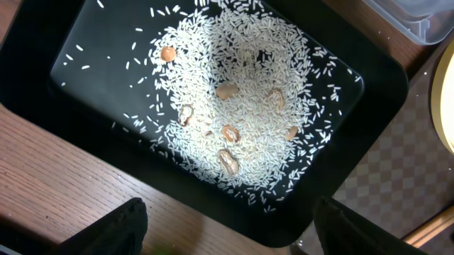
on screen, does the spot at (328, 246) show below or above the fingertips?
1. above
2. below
2
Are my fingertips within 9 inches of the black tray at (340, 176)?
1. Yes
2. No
1
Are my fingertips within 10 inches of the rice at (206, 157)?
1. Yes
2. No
1
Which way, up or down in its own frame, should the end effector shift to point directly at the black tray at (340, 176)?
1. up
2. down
2
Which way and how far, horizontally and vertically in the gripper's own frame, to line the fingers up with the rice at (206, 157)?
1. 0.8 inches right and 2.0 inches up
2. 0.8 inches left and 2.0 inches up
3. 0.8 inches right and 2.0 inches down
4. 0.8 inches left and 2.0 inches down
4
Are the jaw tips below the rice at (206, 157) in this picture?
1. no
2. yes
2
